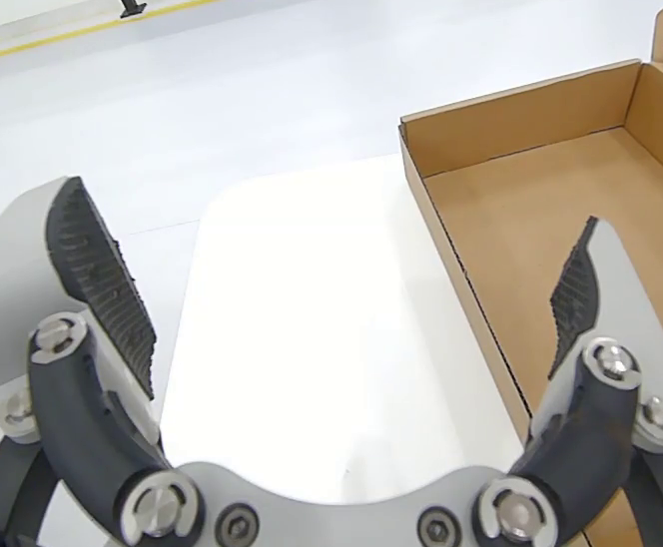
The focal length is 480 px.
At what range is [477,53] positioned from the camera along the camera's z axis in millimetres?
1651

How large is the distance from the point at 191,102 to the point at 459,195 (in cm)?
168.1

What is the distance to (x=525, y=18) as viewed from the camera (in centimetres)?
170.8

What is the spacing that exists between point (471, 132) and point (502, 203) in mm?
75

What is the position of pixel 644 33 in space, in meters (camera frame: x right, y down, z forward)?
(1.100, -0.827, 1.530)

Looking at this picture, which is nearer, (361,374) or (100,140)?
(361,374)

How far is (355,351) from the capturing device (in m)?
0.333

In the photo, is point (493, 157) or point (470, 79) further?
point (470, 79)

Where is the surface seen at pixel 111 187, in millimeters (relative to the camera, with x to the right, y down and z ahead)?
(-760, -293, 1604)

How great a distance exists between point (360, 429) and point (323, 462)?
0.029 meters

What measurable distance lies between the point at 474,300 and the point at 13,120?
2.368 metres

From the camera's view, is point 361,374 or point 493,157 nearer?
point 361,374

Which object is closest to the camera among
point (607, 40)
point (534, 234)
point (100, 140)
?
point (534, 234)

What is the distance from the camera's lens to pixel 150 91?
1.923m

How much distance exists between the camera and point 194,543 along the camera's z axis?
6.9cm

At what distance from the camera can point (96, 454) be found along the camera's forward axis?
0.259 ft

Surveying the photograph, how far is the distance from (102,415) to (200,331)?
0.286 m

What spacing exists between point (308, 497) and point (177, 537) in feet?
0.786

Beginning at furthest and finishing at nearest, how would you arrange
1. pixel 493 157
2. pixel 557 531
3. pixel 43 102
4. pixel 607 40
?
pixel 43 102, pixel 607 40, pixel 493 157, pixel 557 531

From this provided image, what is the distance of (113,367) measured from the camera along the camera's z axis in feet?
0.296

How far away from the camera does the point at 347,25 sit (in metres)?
1.933

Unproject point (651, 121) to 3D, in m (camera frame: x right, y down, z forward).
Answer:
(0.273, -0.127, 0.385)

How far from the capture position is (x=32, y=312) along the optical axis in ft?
0.301
